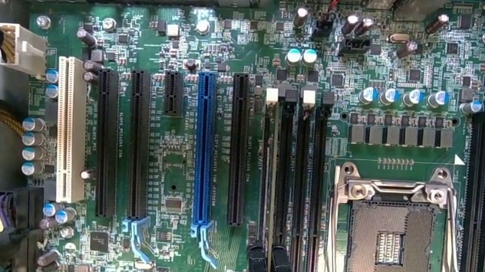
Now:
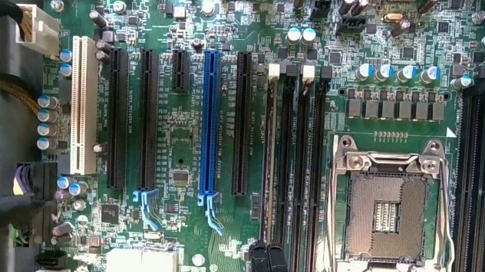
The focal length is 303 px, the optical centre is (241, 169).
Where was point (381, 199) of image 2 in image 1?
[385, 230]
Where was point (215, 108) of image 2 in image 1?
[209, 132]
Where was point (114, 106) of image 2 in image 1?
[103, 130]
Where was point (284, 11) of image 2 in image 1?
[283, 29]
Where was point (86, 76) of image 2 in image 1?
[73, 98]
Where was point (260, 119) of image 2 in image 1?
[257, 143]
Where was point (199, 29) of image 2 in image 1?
[193, 48]
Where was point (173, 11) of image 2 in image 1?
[166, 29]
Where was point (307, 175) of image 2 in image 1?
[306, 204]
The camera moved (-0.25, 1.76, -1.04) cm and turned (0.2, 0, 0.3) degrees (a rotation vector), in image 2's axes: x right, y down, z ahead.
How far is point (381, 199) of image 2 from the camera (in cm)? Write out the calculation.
Same point in image 1: (385, 230)
Lens distortion: small
With the camera's turn undone = (385, 230) rotated by (-0.2, 0, -0.3) degrees = (385, 230)
Disparity in y = 230 - 199 = 31 px
Pixels from centre = 230 - 169 = 61 px
Depth = (focal length · move down - pixels from centre · move ahead) / disparity = (303 · 1.76 - 61 · (-1.04)) / 31 = (533.28 - (-63.44)) / 31 = 596.72 / 31 = 19.2 cm
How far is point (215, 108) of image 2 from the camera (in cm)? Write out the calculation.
Same point in image 1: (209, 132)
Lens distortion: small
With the camera's turn undone = (209, 132) rotated by (-0.2, 0, -0.3) degrees = (209, 133)
Disparity in y = 133 - 108 = 25 px
Pixels from centre = 133 - 169 = -36 px
Depth = (focal length · move down - pixels from centre · move ahead) / disparity = (303 · 1.76 - (-36) · (-1.04)) / 25 = (533.28 - 37.44) / 25 = 495.84 / 25 = 19.8 cm
